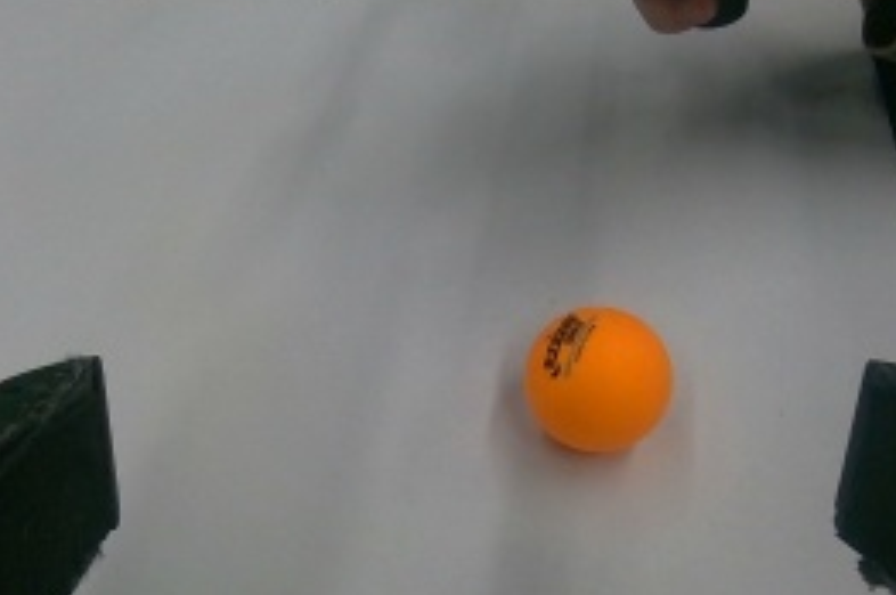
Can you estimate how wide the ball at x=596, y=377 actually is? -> About 3.9 centimeters.
